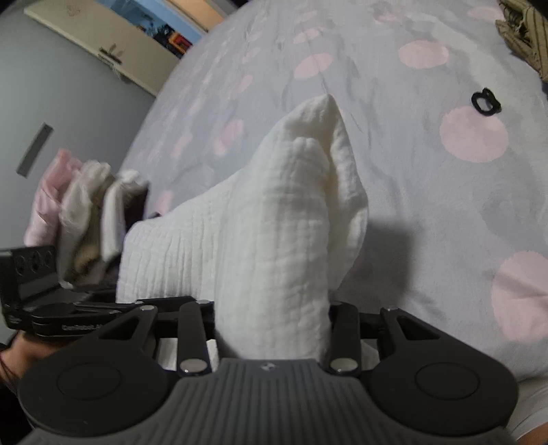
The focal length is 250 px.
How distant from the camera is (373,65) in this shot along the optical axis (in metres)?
0.281

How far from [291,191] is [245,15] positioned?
1.269 m

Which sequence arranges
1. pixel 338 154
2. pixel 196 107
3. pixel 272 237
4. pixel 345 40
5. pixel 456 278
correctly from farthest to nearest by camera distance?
pixel 196 107 > pixel 345 40 > pixel 456 278 > pixel 338 154 > pixel 272 237

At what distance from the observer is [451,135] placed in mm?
189

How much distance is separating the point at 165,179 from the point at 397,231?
0.488 metres

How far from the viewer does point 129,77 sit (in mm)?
1731

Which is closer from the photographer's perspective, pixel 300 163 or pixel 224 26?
pixel 300 163

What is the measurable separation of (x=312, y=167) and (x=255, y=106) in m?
0.360

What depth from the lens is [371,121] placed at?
0.252 metres

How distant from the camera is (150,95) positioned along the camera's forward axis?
2.043m

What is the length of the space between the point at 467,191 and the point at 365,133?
0.128m

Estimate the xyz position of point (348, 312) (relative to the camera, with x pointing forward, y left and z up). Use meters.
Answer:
(0.085, -0.027, -0.029)

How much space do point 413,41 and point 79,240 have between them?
2.309 ft

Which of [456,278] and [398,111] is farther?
[398,111]

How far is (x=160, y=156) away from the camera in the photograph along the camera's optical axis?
61.7cm

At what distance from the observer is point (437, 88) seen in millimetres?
210

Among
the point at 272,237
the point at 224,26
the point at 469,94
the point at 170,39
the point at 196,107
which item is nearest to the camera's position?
the point at 272,237

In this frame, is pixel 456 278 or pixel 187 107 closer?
pixel 456 278

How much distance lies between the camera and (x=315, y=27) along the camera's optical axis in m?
0.421

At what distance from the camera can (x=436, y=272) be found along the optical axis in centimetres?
16.6

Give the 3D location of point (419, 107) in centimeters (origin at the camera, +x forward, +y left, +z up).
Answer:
(21.9, -15.8, 13.3)

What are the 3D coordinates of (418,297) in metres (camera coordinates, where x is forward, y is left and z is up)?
(0.169, -0.112, -0.051)

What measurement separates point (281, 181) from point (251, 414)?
0.270 feet
